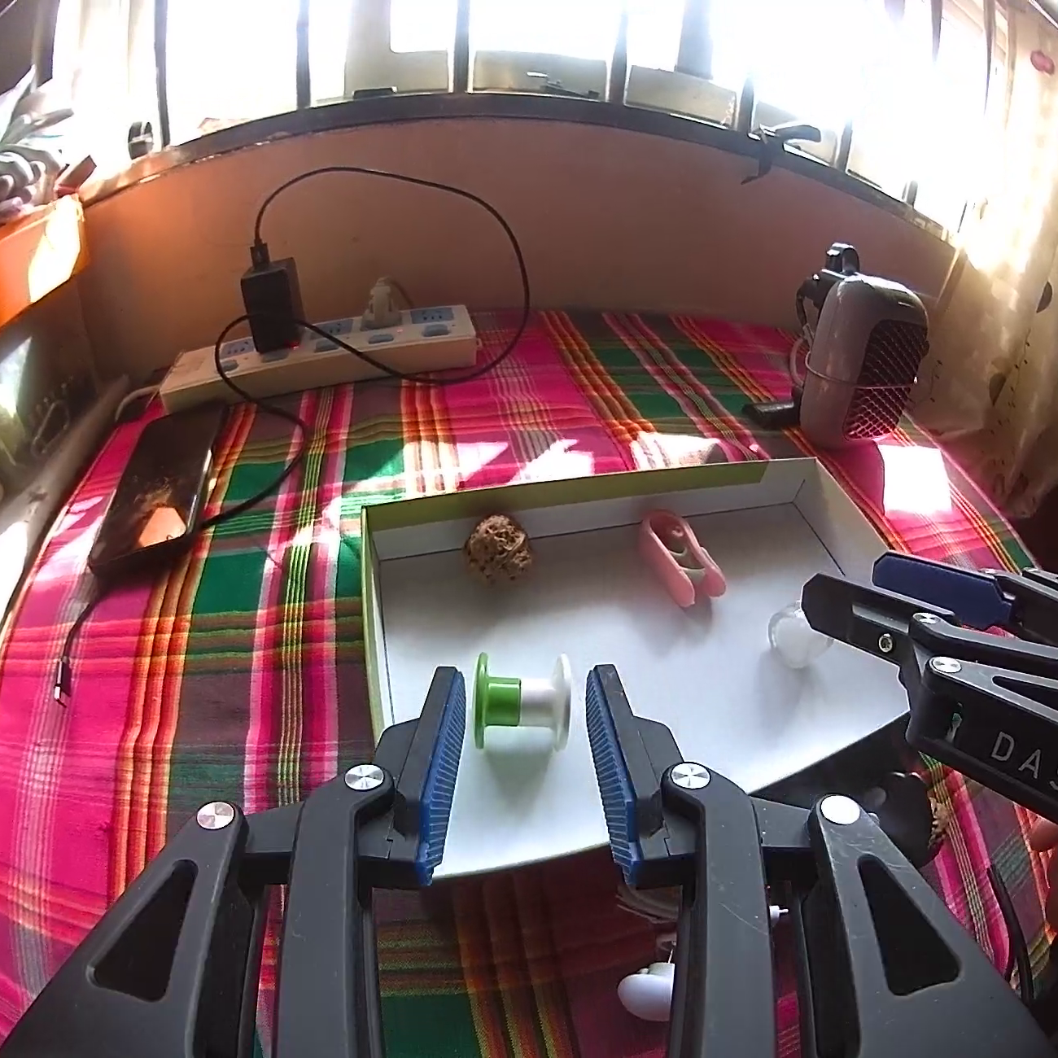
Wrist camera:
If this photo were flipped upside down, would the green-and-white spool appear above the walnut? Yes.
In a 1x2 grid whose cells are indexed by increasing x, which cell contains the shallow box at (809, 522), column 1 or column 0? Column 1.
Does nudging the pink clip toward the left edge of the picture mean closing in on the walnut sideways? Yes.
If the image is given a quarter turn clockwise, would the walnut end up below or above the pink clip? Above.
